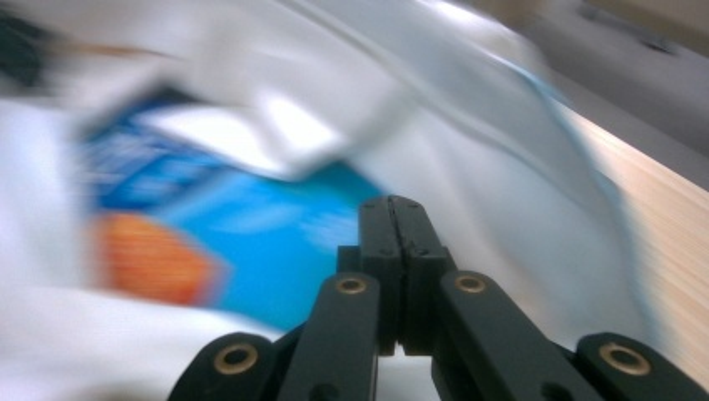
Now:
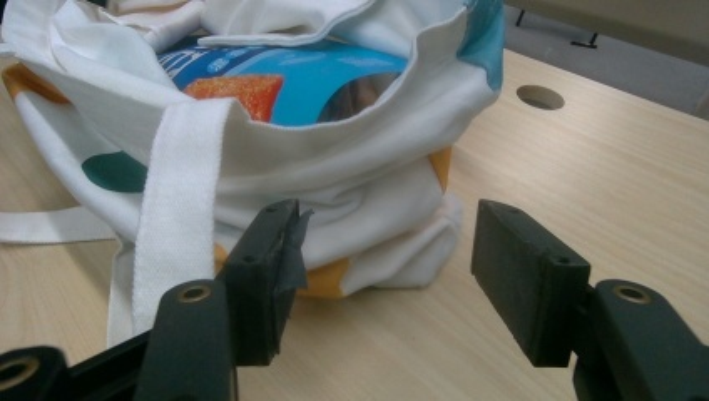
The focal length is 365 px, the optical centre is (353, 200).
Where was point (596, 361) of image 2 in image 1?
on the gripper
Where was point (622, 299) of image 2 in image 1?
on the gripper
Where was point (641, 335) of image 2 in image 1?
on the gripper
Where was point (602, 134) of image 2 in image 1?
[674, 264]
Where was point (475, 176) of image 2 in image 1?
hidden
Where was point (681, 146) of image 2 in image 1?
out of view
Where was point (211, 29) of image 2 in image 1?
[182, 93]
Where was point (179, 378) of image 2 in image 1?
on the gripper
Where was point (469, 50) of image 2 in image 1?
hidden
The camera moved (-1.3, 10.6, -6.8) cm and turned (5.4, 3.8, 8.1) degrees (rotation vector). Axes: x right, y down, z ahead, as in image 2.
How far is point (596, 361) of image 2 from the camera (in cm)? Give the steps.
Match in image 1: it moves with the camera, so can't triangulate
Estimated depth ≈ 6.5 cm
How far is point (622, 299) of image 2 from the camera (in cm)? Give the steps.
Match in image 1: it moves with the camera, so can't triangulate
Estimated depth ≈ 6.3 cm
